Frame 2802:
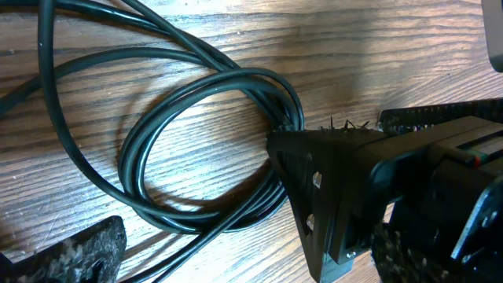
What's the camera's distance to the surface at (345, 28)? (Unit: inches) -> about 6.2 in
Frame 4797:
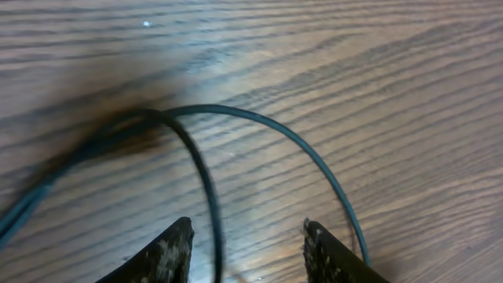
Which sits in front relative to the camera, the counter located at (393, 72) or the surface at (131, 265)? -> the surface at (131, 265)
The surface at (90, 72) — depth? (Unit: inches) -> about 4.3 in
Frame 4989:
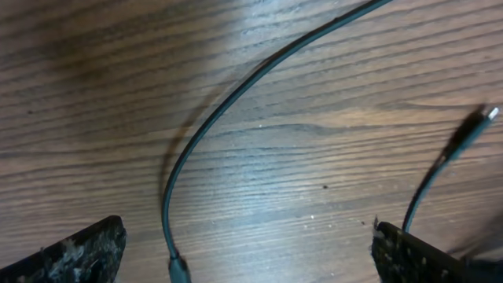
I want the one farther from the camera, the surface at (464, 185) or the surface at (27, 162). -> the surface at (464, 185)
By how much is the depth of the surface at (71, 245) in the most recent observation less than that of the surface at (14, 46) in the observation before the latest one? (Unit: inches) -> 1.2 in
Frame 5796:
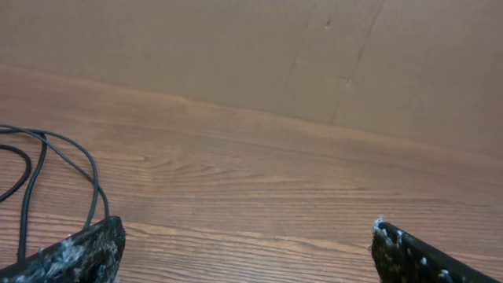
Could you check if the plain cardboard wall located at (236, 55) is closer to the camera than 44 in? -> yes
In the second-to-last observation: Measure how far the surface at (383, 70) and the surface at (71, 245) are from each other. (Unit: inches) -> about 6.2 in
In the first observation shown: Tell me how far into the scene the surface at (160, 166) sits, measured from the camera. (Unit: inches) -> about 5.2 in
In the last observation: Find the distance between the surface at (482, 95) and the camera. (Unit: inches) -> about 25.8 in
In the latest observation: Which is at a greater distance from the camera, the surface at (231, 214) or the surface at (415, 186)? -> the surface at (415, 186)
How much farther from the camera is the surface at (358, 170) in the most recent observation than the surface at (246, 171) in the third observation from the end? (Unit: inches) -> 13.7 in
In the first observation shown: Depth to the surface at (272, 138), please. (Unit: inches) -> about 5.7 in
